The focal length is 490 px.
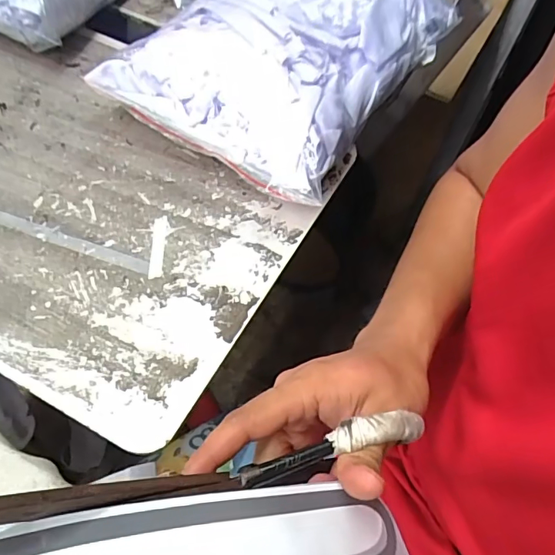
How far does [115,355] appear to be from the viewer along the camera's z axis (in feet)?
1.380

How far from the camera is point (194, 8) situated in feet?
1.811

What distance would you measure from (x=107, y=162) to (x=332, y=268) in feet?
2.665

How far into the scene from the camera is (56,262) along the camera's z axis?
47.1 centimetres

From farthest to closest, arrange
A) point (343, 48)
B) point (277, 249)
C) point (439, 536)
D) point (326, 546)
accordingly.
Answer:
point (343, 48), point (277, 249), point (439, 536), point (326, 546)

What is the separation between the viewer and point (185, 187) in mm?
524

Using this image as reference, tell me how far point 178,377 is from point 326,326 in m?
0.968

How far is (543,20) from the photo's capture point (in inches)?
43.10

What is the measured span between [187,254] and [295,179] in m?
0.128

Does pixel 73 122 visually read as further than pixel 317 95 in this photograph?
Yes

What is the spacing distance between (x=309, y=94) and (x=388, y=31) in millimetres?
137

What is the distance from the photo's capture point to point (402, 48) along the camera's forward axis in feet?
1.903

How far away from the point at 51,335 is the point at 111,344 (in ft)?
0.182

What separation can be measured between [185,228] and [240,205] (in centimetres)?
6.2

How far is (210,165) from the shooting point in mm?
539

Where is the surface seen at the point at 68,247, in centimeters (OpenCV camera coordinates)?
(-20.5, -2.6, 48.0)

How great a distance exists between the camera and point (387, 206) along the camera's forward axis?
1.263 metres

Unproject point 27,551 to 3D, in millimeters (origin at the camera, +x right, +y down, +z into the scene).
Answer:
(-83, 91, 149)

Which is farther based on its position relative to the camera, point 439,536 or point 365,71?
point 365,71

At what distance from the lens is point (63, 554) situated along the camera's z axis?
0.504ft

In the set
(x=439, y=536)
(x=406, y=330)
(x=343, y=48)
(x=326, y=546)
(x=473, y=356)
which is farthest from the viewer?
(x=343, y=48)

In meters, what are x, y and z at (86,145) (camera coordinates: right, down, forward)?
(-0.210, -0.140, 0.551)

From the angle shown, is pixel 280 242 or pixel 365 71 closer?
pixel 280 242
